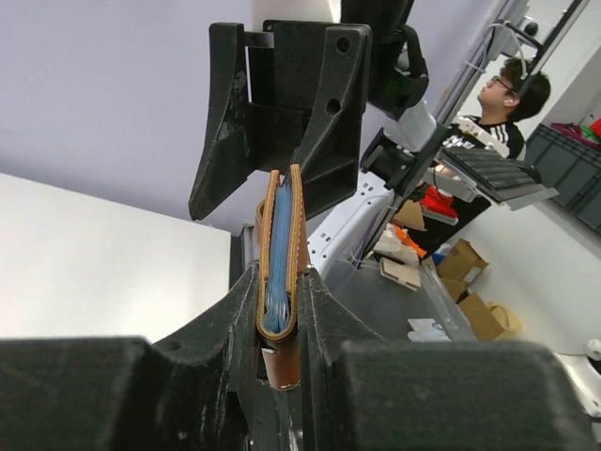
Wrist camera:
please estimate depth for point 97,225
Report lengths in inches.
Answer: 27.0
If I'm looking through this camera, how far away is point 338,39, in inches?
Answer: 7.8
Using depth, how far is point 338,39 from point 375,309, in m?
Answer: 0.706
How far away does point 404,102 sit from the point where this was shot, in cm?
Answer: 33.9
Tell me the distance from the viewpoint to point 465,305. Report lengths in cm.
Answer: 139.5
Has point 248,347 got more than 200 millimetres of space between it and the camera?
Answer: No.
